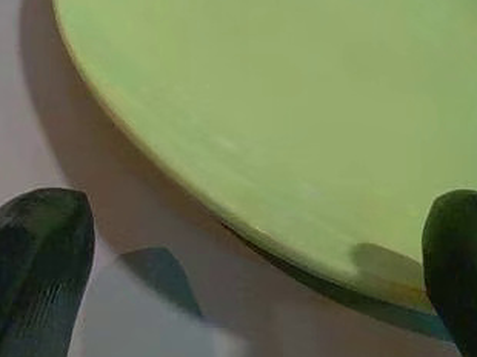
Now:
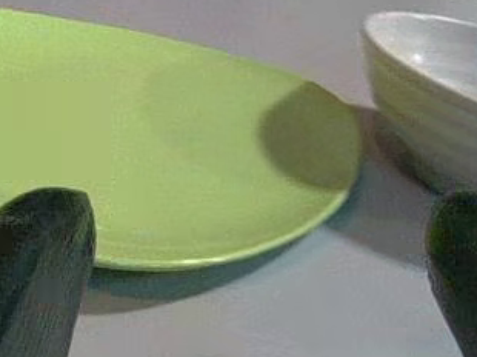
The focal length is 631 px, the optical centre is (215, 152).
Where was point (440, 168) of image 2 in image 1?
out of view
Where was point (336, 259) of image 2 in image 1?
out of view
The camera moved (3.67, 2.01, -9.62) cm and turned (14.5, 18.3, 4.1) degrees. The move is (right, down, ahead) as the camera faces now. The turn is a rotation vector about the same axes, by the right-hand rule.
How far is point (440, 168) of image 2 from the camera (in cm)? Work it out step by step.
Same point in image 1: out of view, so can't triangulate
Depth by eye ≈ 28.6 cm
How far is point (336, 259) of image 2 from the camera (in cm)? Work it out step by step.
Same point in image 1: out of view, so can't triangulate
Depth by eye ≈ 24.3 cm
